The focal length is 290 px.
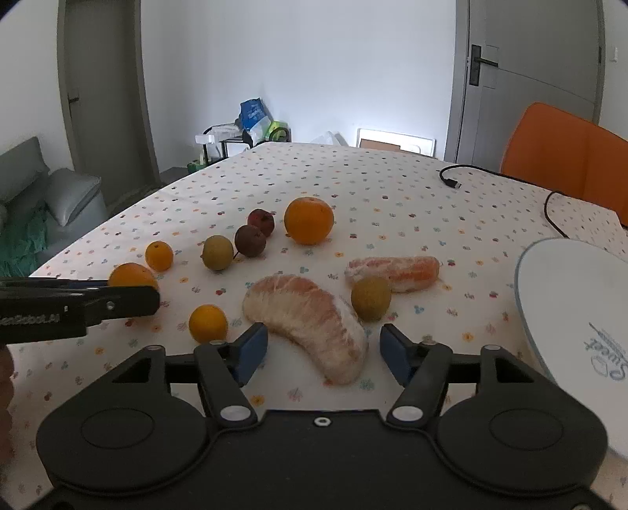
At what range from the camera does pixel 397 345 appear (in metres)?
0.109

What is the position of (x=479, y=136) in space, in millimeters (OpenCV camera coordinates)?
(834, -670, 1321)

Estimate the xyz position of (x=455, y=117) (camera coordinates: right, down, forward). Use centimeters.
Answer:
(70.6, -76.8, 132.7)

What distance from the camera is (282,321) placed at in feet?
0.540

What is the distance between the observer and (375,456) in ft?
0.145

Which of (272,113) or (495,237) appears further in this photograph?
(272,113)

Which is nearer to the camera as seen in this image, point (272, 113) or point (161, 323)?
point (161, 323)

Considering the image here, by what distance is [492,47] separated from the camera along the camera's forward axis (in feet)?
3.311

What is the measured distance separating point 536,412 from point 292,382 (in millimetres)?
121

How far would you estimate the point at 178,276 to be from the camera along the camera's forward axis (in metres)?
0.216

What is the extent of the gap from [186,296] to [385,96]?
5.330ft

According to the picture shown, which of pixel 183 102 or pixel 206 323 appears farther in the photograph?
pixel 183 102

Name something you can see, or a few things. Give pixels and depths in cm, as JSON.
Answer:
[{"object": "curved peeled pomelo segment", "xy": [310, 314], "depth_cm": 16.2}]

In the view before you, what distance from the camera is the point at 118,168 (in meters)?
1.990

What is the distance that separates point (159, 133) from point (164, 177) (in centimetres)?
41.8

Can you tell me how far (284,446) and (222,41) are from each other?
2305 millimetres

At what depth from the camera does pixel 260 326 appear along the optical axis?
130mm

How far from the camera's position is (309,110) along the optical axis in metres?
1.672
